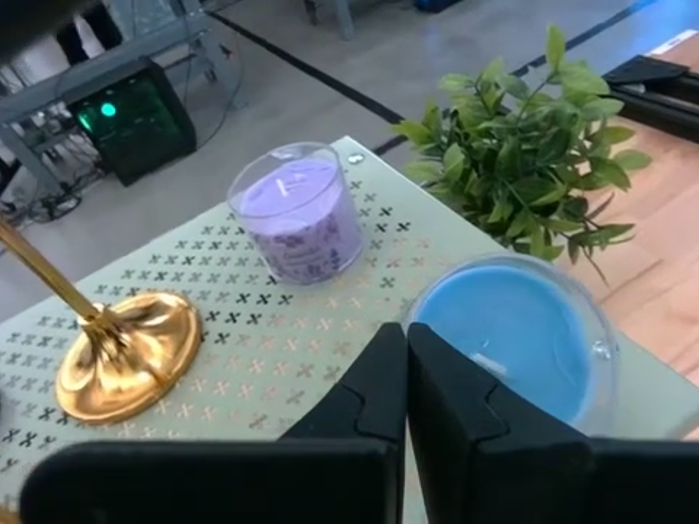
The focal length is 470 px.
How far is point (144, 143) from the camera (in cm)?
275.8
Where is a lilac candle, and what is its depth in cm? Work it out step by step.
Position in the image: (290, 201)
Opposite edges: (253, 240), (347, 189)
Size in the image = √((347 - 253)² + (240 - 189)²) = 107 px
Real size ≈ 4.5 cm
Distance from the camera = focal length × real size / size in the image = 470 × 4.5 / 107 = 19.8 cm
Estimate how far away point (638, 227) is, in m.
0.392
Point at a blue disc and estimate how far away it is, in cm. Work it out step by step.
Position in the image: (497, 310)
Opposite edges: (448, 276), (591, 378)
Size in the image = √((591 - 448)² + (378 - 276)²) = 176 px
Real size ≈ 4.7 cm
Distance from the camera = focal length × real size / size in the image = 470 × 4.7 / 176 = 12.6 cm
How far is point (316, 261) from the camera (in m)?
0.205
